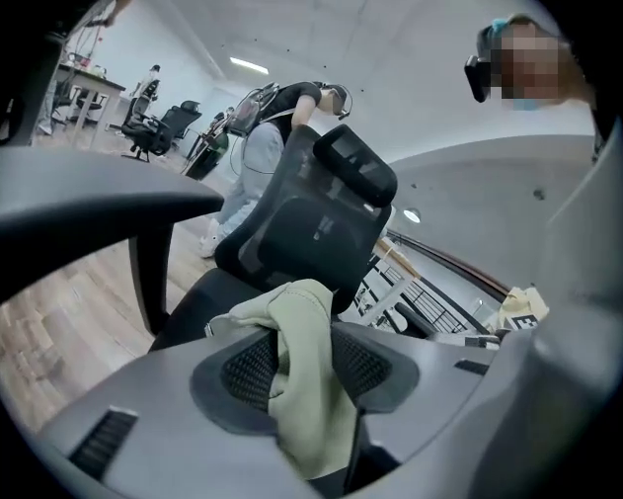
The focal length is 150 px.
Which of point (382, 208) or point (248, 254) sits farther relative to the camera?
point (382, 208)

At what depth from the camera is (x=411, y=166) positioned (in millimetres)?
1871

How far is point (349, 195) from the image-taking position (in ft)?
1.70

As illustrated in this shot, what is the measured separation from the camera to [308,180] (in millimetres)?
447

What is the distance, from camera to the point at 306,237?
44.7cm

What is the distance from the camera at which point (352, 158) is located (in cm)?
46.7

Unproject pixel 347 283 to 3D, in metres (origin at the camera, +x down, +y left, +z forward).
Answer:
(0.118, -0.125, 0.509)

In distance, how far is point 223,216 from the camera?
88.0 cm

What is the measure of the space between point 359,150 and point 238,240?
50.0cm

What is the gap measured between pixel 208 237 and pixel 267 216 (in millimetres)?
689

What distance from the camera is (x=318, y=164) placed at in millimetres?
460

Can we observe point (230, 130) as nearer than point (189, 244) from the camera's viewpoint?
Yes

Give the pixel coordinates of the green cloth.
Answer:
(304, 376)

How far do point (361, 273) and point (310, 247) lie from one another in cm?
22.4

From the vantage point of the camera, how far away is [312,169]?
451mm

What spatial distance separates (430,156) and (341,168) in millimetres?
1886

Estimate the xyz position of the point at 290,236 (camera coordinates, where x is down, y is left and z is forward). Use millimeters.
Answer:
(-37, 60, 425)

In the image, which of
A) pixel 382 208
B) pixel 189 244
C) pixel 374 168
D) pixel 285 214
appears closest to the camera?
pixel 285 214
